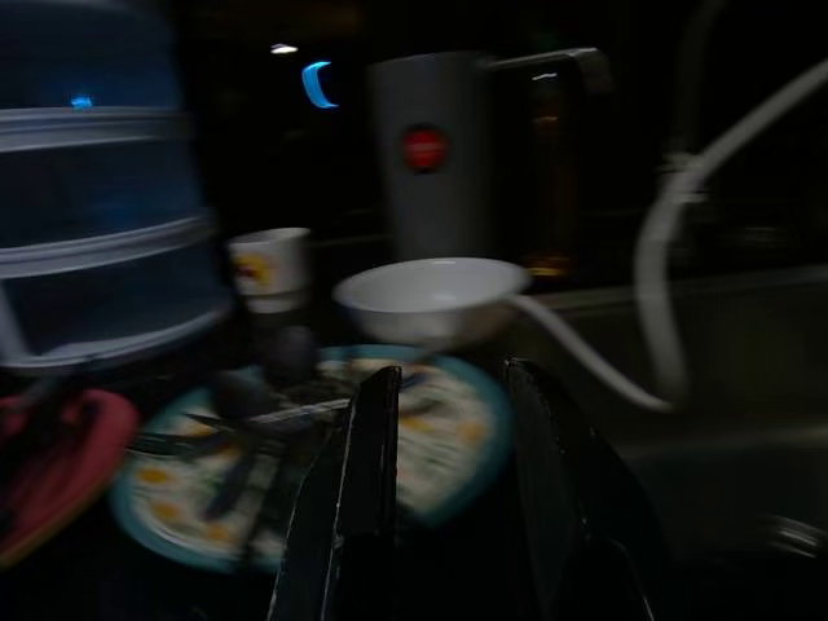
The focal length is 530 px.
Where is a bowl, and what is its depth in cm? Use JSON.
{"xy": [446, 313], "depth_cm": 39.1}
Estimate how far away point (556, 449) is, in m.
0.078
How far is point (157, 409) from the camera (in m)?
0.377
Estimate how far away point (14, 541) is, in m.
0.227
